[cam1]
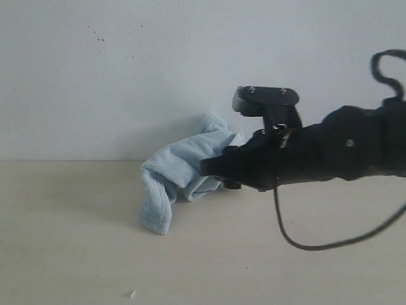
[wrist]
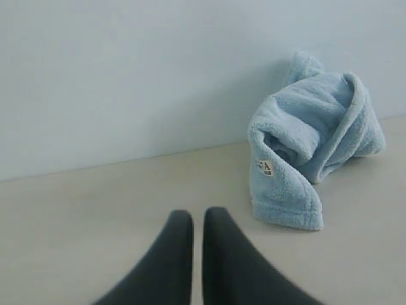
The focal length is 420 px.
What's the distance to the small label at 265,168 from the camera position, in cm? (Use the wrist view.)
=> 49.1 centimeters
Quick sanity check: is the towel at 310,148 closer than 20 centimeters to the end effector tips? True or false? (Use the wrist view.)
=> false
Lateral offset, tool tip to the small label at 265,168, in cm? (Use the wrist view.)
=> right 7.7 centimeters
